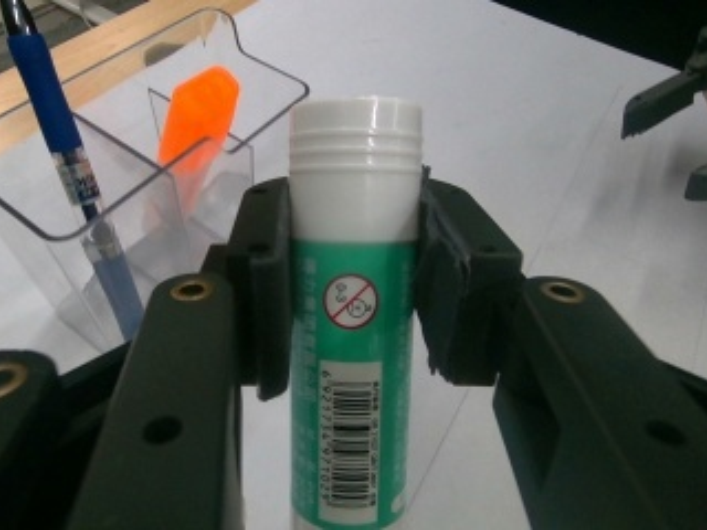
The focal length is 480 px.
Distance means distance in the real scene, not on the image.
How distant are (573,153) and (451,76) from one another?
112 millimetres

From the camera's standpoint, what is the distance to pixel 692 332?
0.271 metres

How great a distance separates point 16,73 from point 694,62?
45.5 cm

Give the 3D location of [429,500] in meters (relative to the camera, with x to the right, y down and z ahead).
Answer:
(0.031, 0.097, 0.199)

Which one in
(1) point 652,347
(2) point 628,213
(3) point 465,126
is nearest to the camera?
(1) point 652,347

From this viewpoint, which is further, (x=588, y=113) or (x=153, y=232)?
(x=588, y=113)

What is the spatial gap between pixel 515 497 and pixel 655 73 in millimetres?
392

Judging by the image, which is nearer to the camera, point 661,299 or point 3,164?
point 3,164

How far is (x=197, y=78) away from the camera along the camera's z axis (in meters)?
0.157

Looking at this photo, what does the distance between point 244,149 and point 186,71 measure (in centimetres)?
6.1

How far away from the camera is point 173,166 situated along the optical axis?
0.501 ft

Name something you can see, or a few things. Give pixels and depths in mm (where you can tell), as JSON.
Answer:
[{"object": "clear plastic organizer", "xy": [71, 208]}, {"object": "blue pen", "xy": [65, 166], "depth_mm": 168}, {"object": "green-and-white glue stick", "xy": [352, 332]}]

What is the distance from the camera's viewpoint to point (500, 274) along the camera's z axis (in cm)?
7.7

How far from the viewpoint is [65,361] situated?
8.20 inches

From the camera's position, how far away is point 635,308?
0.275 meters

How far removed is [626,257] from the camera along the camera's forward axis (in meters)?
0.297

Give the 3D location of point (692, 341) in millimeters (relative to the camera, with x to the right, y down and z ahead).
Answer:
(180, 41, 268)

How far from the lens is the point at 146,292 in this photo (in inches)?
7.09
